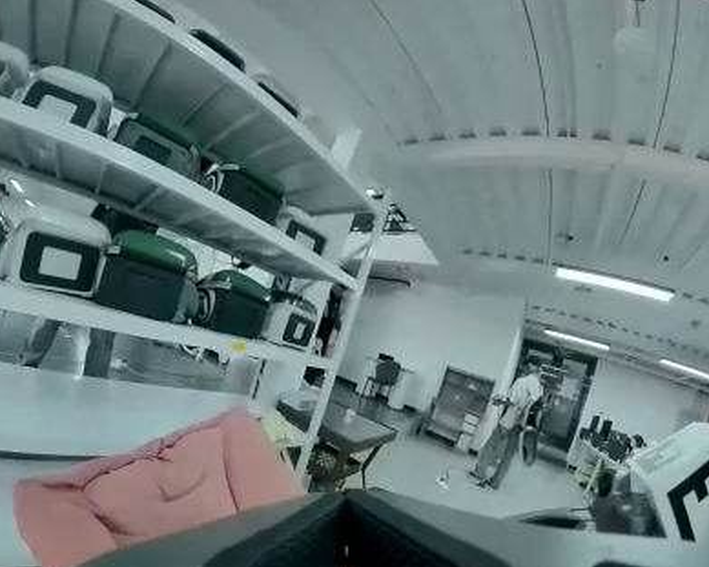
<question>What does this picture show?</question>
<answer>It shows a workshop-like room with a rack of green and pale cases, a pink cushion in front, and a person standing in the background.</answer>
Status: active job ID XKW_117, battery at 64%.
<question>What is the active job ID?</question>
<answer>XKW_117</answer>
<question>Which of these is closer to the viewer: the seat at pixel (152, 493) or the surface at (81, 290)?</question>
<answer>The seat at pixel (152, 493)</answer>
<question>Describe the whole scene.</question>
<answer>This is a tilted view of an indoor workshop or storage room with a ribbed ceiling and bright strip lights. A shelving rack on the left holds rounded cases, some with green tops and some pale, and a pink cushion lies below it. Farther back, a person stands near a dark doorway, with tables and a cabinet nearby.</answer>
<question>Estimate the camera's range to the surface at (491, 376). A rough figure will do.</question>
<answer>4.1 m</answer>
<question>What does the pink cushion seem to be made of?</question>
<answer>It seems to be made of soft, padded fabric.</answer>
